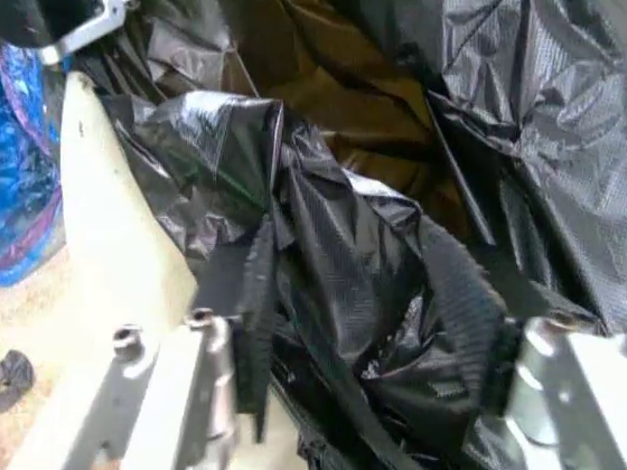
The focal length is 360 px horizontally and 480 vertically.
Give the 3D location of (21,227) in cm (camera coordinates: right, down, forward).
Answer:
(-47.1, -0.9, 56.9)

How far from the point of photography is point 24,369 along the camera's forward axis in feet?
1.685

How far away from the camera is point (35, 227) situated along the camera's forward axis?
0.578m

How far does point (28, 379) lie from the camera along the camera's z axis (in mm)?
507

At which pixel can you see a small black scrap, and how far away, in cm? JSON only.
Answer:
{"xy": [5, 379], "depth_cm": 50.5}

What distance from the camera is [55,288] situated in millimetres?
577

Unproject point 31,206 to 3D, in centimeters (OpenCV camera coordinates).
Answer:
(-47.1, -3.6, 59.0)

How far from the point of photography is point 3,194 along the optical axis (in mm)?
564

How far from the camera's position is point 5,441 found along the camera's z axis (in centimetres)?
47.0

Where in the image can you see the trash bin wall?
(119, 236)

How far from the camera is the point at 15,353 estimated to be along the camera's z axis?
0.524 m

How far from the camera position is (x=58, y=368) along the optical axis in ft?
1.698
